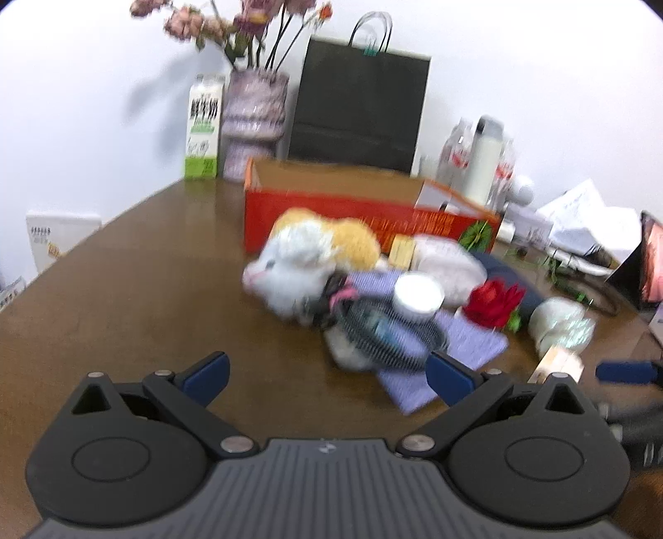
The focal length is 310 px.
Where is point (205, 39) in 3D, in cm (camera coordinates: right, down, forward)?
(-23.4, -45.1, 42.1)

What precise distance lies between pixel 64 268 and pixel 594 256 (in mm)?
1004

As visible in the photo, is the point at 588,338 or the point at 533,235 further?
the point at 533,235

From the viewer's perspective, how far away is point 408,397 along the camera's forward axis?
0.174 meters

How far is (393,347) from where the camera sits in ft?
0.616

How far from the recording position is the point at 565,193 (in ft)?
2.316

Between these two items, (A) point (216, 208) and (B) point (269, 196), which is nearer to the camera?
(B) point (269, 196)

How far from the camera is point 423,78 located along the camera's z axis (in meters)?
0.508

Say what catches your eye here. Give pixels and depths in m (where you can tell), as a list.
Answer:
- coiled black cable [385,331]
- open red cardboard box [333,212]: 0.296 m

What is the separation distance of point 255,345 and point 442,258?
0.605 ft

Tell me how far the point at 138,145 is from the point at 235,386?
0.787m

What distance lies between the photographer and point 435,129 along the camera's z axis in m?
0.659

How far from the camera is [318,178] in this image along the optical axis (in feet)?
1.629

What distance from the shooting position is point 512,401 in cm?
7.9

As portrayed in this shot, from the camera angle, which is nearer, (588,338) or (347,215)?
(588,338)

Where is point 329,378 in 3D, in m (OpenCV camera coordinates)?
(0.000, 0.063, 0.186)

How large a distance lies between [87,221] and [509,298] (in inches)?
41.64

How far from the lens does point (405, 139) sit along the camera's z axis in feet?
1.875
